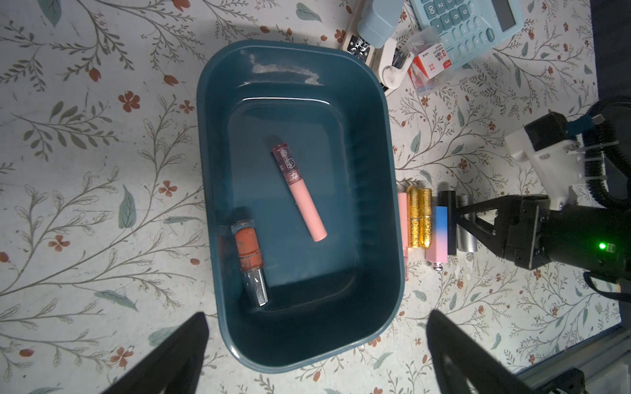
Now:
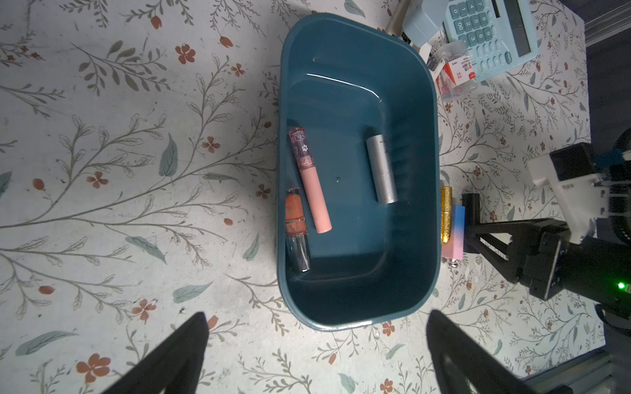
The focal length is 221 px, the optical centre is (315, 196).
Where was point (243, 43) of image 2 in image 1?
[189, 77]
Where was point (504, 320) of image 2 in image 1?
[503, 313]
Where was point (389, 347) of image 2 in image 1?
[376, 357]
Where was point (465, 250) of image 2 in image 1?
[452, 251]
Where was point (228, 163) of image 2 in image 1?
[188, 203]
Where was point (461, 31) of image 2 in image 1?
[433, 15]
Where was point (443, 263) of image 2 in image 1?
[427, 267]
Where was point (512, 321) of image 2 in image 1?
[511, 313]
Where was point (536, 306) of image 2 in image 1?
[539, 293]
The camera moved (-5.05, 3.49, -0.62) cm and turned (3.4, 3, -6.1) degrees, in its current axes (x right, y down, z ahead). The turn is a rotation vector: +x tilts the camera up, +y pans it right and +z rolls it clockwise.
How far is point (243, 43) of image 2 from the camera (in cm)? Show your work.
Same point in image 1: (189, 77)
Lens distortion: small, but non-square pixels can throw off triangulation
Depth ≈ 22.1 cm
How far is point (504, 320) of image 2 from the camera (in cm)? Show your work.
Same point in image 1: (503, 313)
Lens distortion: small, but non-square pixels can throw off triangulation
Depth ≈ 35.7 cm
